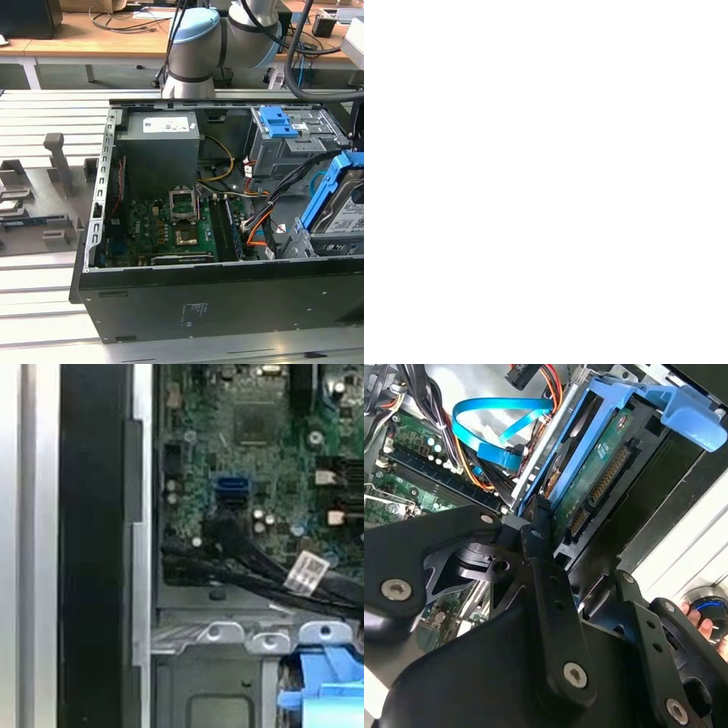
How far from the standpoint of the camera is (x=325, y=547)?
0.354 m

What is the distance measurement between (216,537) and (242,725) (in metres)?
0.111

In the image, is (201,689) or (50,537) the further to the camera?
(50,537)

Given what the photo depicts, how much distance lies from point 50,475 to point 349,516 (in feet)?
0.559

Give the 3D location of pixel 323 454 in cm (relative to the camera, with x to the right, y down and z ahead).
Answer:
(7.5, -4.9, 36.0)

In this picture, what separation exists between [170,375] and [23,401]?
0.089m

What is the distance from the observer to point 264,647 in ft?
0.720

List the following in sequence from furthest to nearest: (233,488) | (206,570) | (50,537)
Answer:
(50,537) > (233,488) > (206,570)

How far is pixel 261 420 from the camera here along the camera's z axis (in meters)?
0.364

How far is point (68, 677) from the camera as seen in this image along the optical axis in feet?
0.691

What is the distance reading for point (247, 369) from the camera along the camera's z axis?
36.7 centimetres

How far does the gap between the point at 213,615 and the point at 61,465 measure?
178 millimetres

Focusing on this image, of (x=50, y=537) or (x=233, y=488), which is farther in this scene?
(x=50, y=537)

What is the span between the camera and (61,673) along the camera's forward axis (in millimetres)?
211

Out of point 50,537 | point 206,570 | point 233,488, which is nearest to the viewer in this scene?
point 206,570

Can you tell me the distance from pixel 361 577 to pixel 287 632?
13.3 cm

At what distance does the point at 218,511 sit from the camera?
0.361 metres

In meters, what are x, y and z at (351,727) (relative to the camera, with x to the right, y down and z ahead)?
(0.027, 0.029, 0.108)

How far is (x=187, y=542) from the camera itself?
1.191 feet

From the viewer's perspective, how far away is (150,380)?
0.220 metres

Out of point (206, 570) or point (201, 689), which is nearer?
point (206, 570)

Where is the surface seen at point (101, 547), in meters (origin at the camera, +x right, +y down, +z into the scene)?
(-0.023, 0.001, 0.212)

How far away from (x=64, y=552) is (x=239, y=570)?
0.389ft
